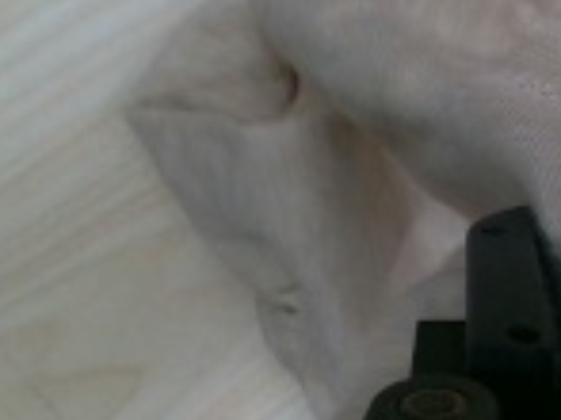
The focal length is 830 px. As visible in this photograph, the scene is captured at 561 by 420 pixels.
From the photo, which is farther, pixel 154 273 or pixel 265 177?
pixel 154 273

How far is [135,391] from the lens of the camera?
8.53 inches

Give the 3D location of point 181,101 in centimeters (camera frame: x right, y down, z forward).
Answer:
(-2.0, -2.4, 19.2)

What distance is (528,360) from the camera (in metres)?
0.076

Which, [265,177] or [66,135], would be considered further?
[66,135]

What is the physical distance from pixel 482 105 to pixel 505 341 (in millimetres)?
56

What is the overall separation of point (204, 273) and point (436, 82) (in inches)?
3.80

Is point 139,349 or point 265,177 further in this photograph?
point 139,349

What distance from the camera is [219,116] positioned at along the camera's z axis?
181 mm

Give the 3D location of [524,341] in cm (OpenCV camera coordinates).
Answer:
(2.4, 1.3, 8.0)

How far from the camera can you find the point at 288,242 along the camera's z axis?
0.584ft

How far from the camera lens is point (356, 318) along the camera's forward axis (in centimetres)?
18.4

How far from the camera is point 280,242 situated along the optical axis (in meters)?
0.179

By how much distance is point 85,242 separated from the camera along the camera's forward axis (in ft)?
0.698

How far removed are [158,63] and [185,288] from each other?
5.3 cm

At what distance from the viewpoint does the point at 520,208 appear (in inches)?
4.70

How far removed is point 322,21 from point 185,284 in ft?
0.283
